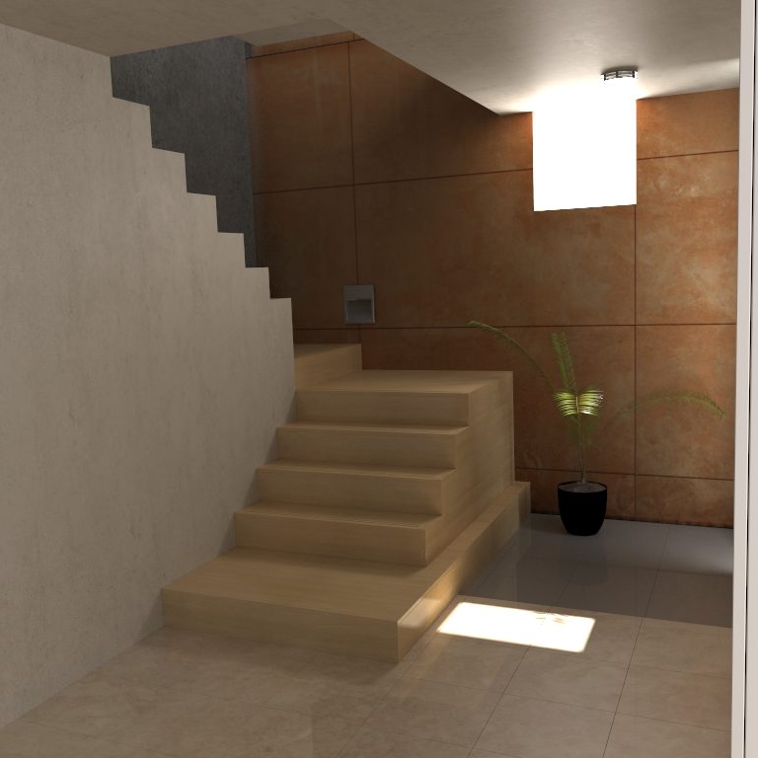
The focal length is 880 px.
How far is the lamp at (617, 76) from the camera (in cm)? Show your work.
Endpoints: (601, 75), (637, 74)
Real size: about 18.3 cm
Size in the image = sqrt((637 - 601)^2 + (75 - 74)^2) = 36 px
Depth = focal length * real size / size in the image = 880 * 18.3 / 36 = 447.3 cm
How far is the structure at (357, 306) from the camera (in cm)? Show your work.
Endpoints: (359, 285), (359, 323)
Real size: about 26.7 cm
Size in the image = 323 - 285 = 38 px
Depth = focal length * real size / size in the image = 880 * 26.7 / 38 = 618.3 cm
